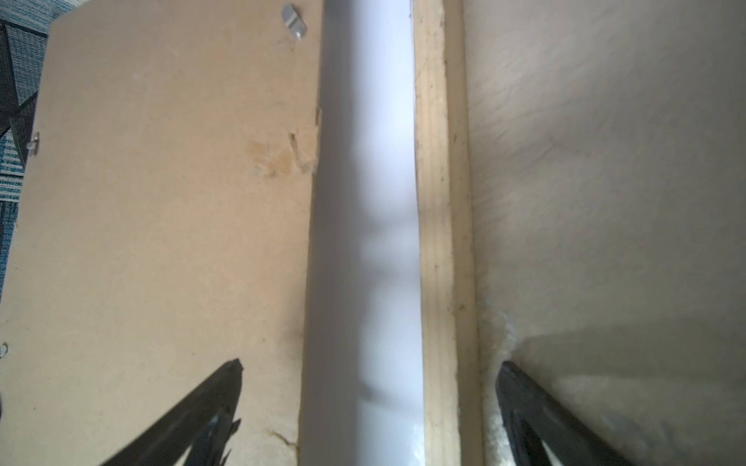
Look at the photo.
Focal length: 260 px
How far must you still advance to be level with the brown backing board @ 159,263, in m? 0.066 m
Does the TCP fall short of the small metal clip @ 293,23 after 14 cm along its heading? no
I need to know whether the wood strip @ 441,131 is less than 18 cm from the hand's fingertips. yes
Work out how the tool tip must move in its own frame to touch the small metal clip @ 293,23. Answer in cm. left by 3.6 cm / up by 11.6 cm / forward by 10.2 cm
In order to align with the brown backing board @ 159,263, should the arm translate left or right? left
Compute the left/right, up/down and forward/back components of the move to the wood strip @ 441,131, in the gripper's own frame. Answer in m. right by 0.029 m / up by 0.074 m / forward by 0.042 m
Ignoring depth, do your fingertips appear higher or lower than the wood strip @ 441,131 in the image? lower
